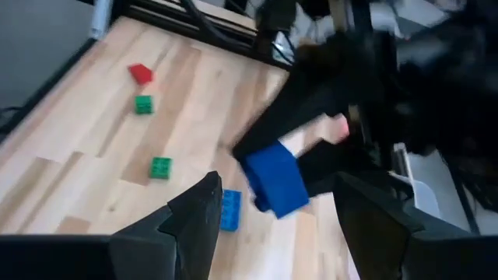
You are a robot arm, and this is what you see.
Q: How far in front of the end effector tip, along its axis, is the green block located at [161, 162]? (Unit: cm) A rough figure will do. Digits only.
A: 29
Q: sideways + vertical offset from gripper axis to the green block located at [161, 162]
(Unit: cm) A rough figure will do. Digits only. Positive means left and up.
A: (16, -12)
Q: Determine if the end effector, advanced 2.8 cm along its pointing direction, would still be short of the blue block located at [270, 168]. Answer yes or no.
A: No
